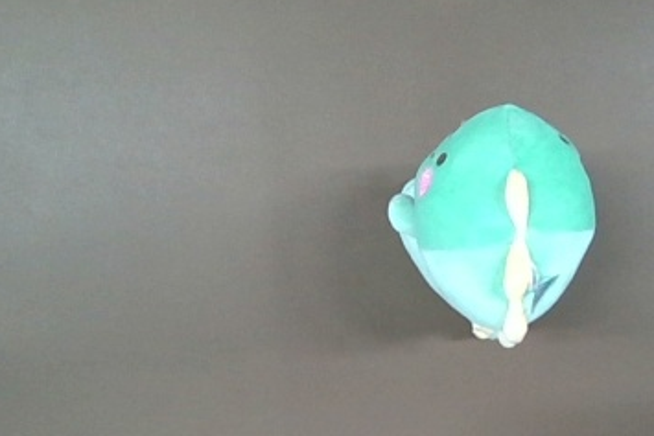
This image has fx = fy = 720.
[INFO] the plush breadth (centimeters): 11.2
